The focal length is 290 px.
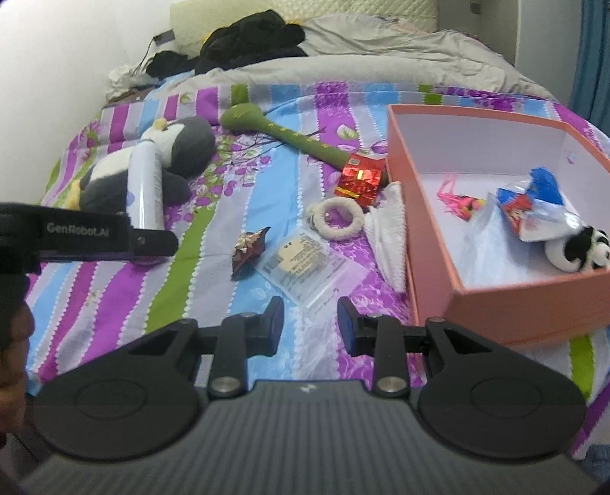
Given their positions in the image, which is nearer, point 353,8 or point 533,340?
point 533,340

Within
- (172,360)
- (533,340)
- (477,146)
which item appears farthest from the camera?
(477,146)

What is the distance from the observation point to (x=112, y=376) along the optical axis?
2.13 inches

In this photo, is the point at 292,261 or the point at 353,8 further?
the point at 353,8

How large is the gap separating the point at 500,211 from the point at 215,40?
114.6cm

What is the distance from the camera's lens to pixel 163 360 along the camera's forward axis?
0.217 ft

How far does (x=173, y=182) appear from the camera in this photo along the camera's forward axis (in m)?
0.44

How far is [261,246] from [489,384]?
30.0 centimetres

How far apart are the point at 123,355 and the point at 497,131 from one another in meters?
0.49

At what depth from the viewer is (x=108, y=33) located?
1222 mm

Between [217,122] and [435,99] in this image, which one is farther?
[217,122]

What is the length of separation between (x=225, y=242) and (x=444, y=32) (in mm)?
1301

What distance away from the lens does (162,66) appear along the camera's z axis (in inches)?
55.56

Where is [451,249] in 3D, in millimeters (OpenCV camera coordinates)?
(171, 14, 309)

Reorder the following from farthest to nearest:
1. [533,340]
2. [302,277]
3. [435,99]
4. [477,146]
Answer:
[435,99], [477,146], [302,277], [533,340]

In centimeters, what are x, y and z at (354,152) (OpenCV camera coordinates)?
(8.0, -14.9, 47.5)

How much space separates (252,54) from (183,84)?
321 millimetres

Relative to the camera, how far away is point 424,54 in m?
0.75

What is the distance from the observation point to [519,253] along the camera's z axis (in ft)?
0.92

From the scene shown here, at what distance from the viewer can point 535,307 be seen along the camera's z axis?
0.471 feet

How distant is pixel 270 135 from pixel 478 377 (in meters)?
0.56

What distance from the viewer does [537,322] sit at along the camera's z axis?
0.16 m

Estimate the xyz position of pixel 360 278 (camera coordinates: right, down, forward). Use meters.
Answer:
(0.055, 0.043, 0.296)
